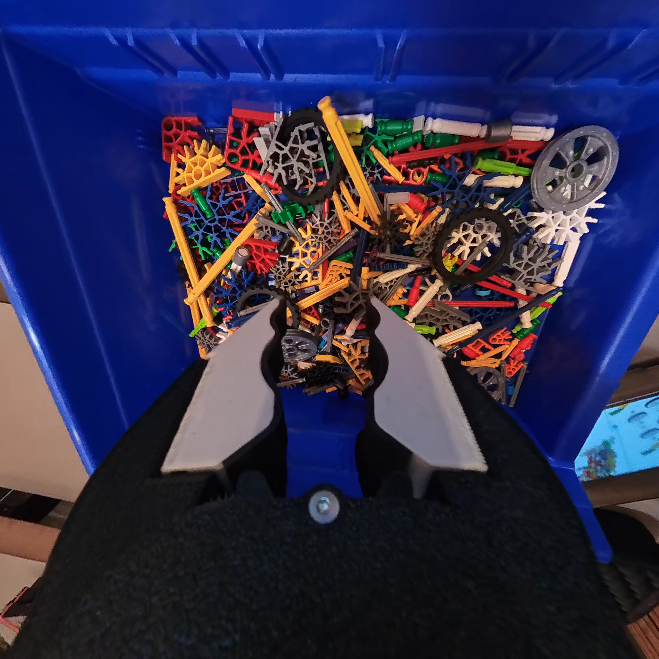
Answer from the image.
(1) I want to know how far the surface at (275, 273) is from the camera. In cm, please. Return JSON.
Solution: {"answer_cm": 18.8}
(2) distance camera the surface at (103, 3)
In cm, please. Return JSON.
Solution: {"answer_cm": 8.4}
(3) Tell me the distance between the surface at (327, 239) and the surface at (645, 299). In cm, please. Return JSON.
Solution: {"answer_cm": 16.6}
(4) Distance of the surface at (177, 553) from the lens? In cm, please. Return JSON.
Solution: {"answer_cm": 4.5}
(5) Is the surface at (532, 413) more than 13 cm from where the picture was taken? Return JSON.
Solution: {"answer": true}
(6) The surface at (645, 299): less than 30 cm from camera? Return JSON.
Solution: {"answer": true}
